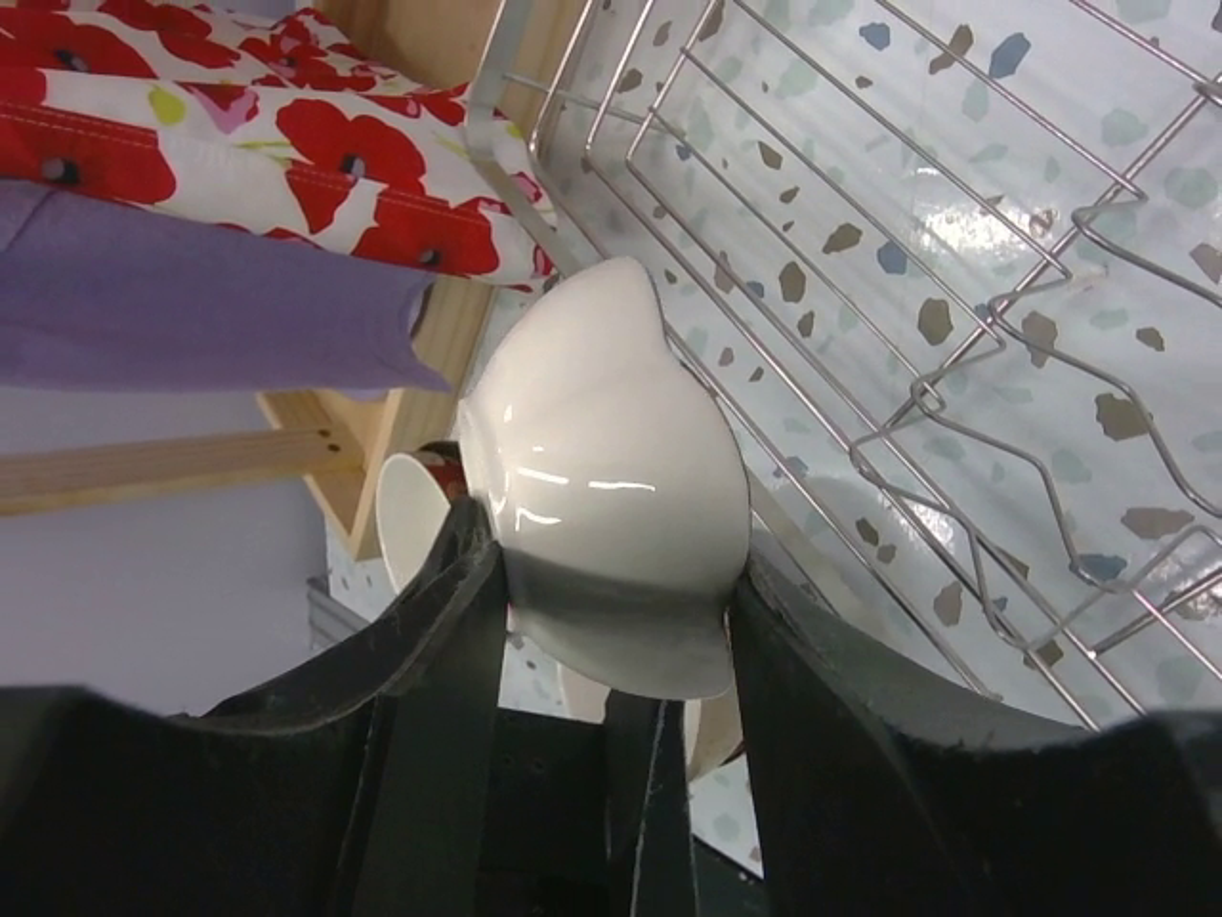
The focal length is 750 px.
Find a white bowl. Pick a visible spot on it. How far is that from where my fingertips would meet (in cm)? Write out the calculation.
Where the fingertips would meet: at (619, 560), depth ≈ 14.9 cm
White bowl: at (600, 457), depth ≈ 13.1 cm
Forward = object depth - fingertip depth = 13.1 - 14.9 = -1.8 cm
Right of the fingertips ≈ -0.3 cm
Down from the fingertips ≈ -2.0 cm
Straight-line distance = sqrt(forward^2 + right^2 + down^2) = sqrt((-1.8)^2 + (-0.3)^2 + (-2.0)^2) = 2.7 cm
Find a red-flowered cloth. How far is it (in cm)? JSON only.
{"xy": [193, 113], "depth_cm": 24.9}
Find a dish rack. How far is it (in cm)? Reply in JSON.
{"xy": [927, 237], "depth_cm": 30.6}
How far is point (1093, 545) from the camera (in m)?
0.278
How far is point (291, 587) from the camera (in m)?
0.798
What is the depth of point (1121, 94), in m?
0.253
